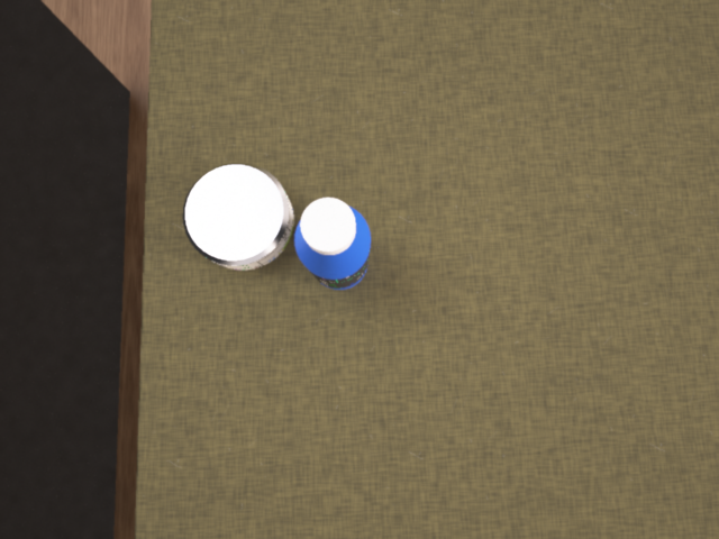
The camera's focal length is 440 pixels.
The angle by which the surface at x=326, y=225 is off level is 0 degrees.
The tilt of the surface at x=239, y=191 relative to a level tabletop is 0 degrees.
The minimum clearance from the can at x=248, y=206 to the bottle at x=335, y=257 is 2.2 cm.
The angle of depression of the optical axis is 83 degrees.
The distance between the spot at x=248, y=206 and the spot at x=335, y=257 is 12.3 cm.
